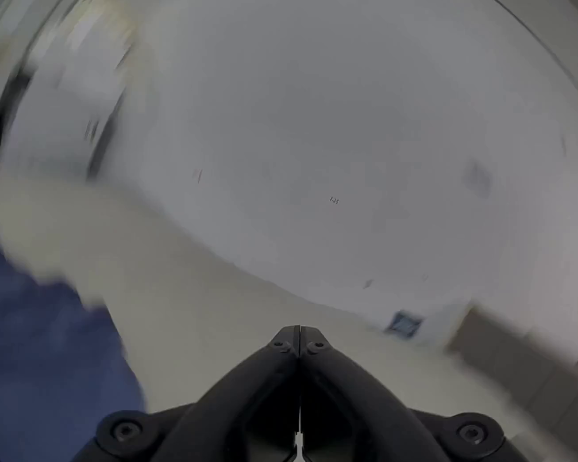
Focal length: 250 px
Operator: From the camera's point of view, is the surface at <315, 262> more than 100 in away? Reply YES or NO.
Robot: NO.
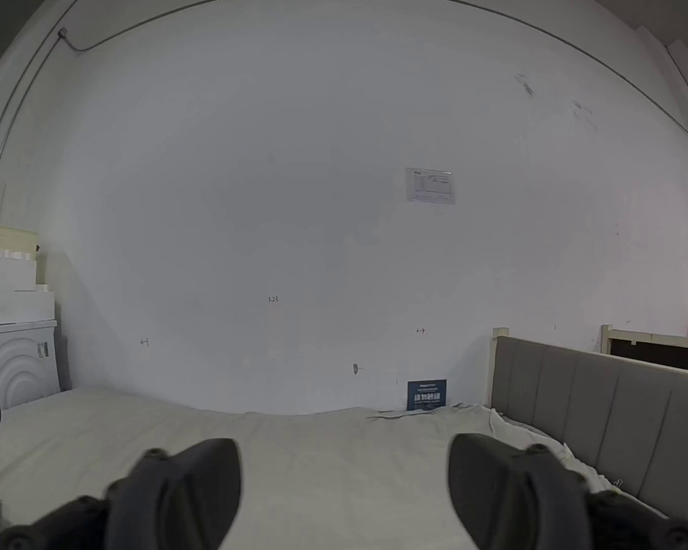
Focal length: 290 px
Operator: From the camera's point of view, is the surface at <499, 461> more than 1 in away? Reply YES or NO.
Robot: YES.
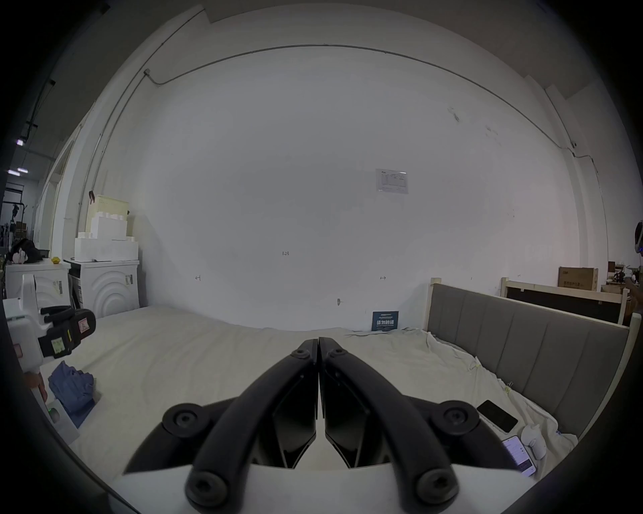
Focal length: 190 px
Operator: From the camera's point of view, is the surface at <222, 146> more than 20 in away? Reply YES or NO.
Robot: YES.
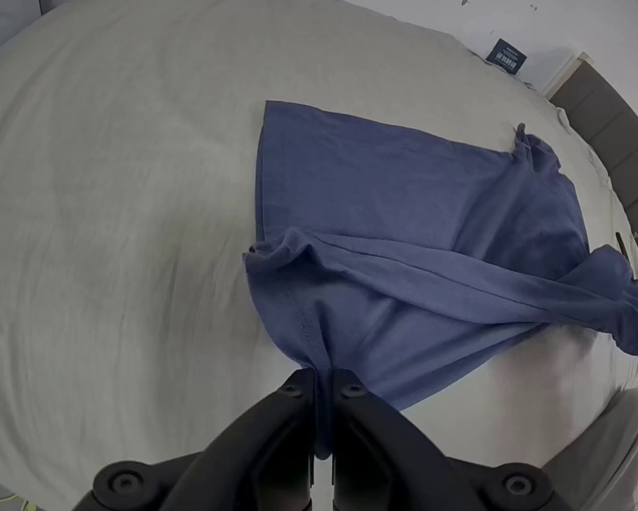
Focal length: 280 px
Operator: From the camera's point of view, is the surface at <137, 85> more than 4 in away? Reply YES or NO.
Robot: YES.
